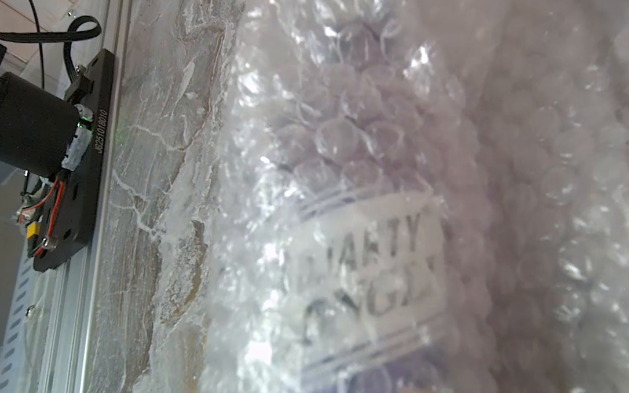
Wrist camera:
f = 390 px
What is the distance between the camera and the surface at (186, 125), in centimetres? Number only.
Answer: 26.7
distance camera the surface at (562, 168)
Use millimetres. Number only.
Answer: 110
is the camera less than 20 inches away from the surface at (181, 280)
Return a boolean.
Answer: true
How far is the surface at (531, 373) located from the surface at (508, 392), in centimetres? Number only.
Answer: 0.8
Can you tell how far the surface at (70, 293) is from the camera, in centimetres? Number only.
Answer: 29.1
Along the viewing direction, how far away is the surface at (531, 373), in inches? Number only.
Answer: 3.8
